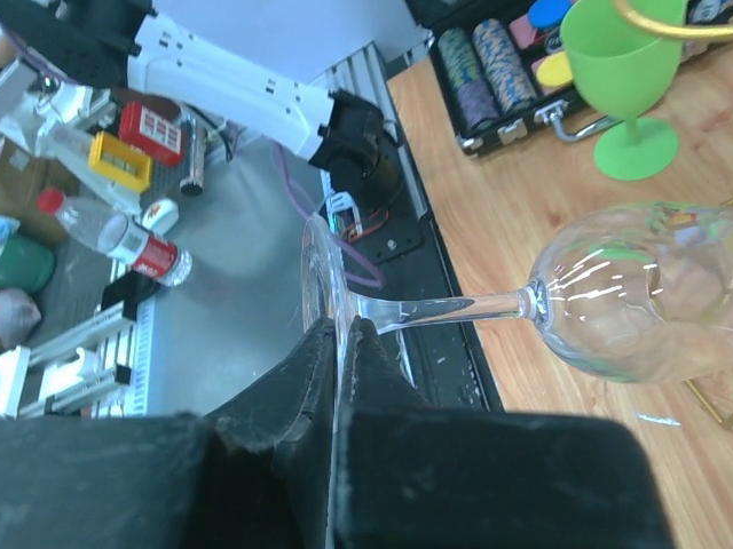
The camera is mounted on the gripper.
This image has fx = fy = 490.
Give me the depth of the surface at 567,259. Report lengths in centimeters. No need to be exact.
About 17 centimeters
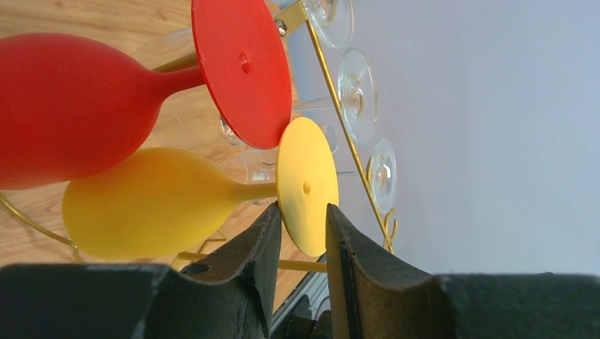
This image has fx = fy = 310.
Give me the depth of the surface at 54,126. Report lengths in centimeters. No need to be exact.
About 14 centimeters
